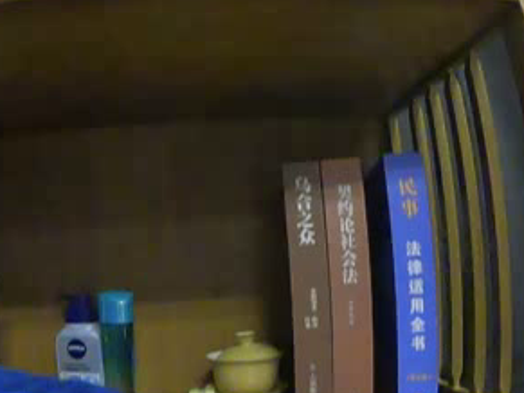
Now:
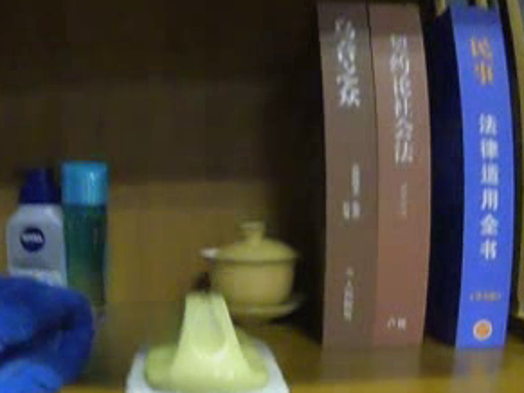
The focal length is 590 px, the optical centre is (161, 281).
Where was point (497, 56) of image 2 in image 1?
[421, 190]
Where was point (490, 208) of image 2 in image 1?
[418, 312]
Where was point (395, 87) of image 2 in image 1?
[341, 226]
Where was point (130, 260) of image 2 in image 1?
[153, 363]
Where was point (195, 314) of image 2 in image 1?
out of view
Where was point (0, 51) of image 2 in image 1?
[42, 195]
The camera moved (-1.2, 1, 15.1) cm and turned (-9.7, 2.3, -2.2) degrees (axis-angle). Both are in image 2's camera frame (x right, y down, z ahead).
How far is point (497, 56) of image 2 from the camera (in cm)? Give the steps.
Same point in image 1: (421, 190)
Lens distortion: too large to triangulate
Depth by eye ≈ 33.1 cm
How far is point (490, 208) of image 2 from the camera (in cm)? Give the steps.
Same point in image 1: (418, 312)
Lens distortion: too large to triangulate
Depth by eye ≈ 35.0 cm
